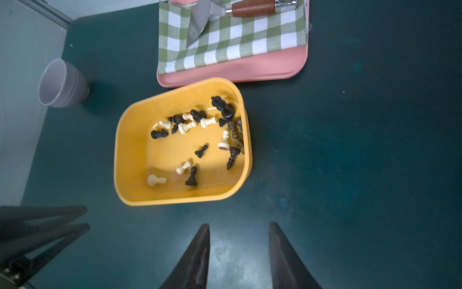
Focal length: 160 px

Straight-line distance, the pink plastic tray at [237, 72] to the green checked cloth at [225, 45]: 6.1 cm.
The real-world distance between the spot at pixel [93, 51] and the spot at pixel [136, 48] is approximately 18.5 cm.
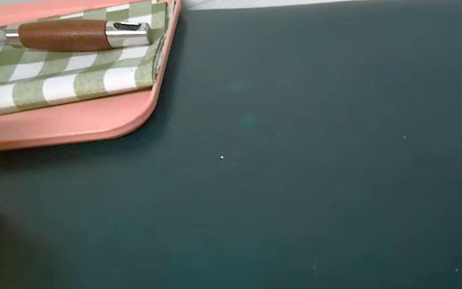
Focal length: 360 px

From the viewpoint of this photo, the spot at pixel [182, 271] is 20.8 cm away.
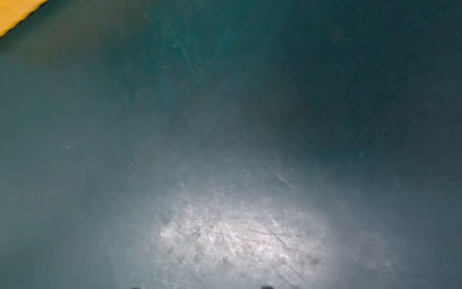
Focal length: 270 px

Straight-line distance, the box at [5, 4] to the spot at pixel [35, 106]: 8.3 cm.
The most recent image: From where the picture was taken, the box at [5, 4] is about 18.4 cm away.
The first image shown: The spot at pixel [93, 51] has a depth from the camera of 49.7 cm.
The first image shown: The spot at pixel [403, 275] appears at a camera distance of 19.4 cm.
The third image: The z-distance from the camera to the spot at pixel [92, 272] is 23.1 cm.
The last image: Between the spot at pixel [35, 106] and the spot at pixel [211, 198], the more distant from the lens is the spot at pixel [35, 106].
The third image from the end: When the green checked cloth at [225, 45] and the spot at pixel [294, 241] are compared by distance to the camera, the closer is the spot at pixel [294, 241].
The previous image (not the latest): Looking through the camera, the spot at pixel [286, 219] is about 22.1 cm away.
